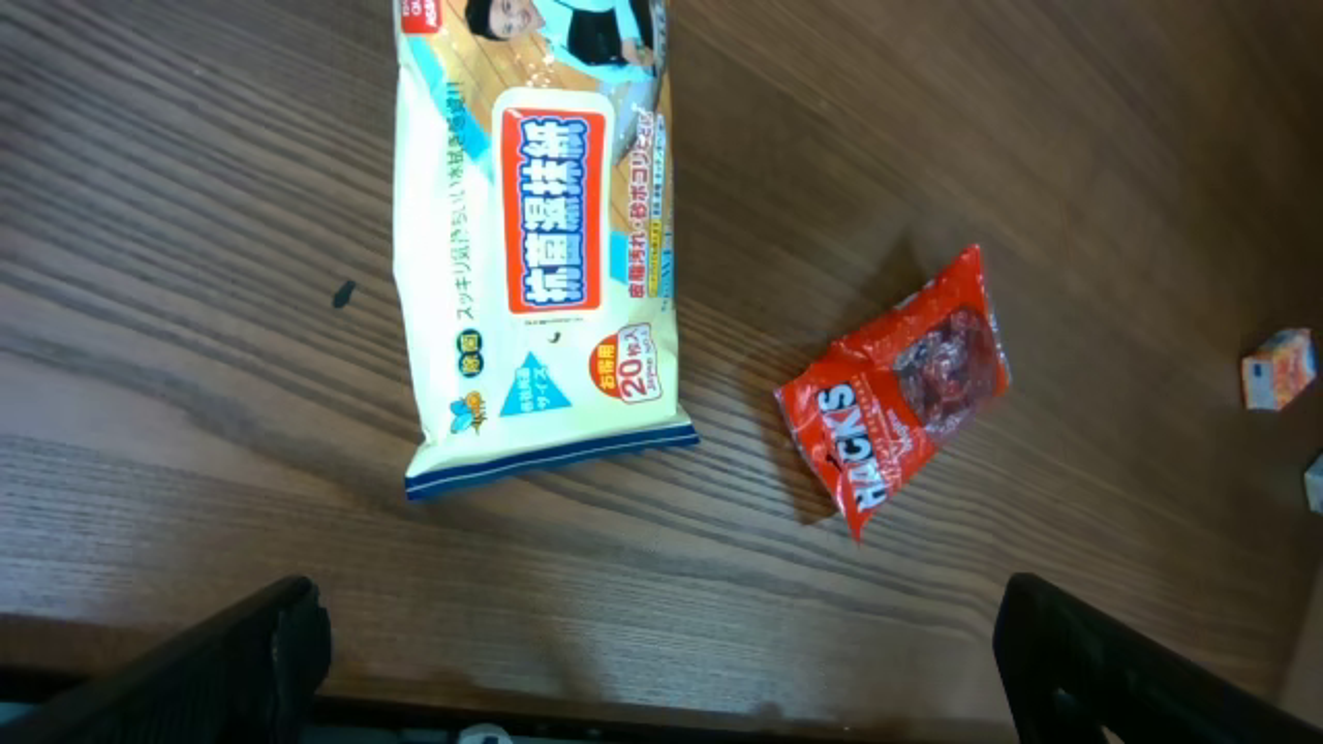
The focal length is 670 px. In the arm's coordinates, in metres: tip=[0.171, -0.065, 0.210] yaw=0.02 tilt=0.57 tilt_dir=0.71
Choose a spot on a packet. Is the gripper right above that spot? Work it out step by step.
Packet: at (879, 404)
Where the gripper would land: (441, 407)
Gap right in the image ≈ 0.236 m
Gap up in the image ≈ -0.013 m
Image right, in the arm's axes = (cos(yaw), sin(yaw)) = (cos(0.02), sin(0.02)) = (1.000, 0.020)
Image up, in the arm's axes = (-sin(yaw), cos(yaw)) = (-0.020, 1.000)
Move = gap right × image right + gap up × image up = 0.236 × (1.000, 0.020) + (-0.013) × (-0.020, 1.000) = (0.236, -0.008) m
New position = tip + move = (0.171, -0.065) + (0.236, -0.008) = (0.407, -0.073) m
Distance to move = √(0.236² + (-0.008)²) = 0.236 m
Lined up (within 0.02 m)? 0.236 ≥ 0.02, so no
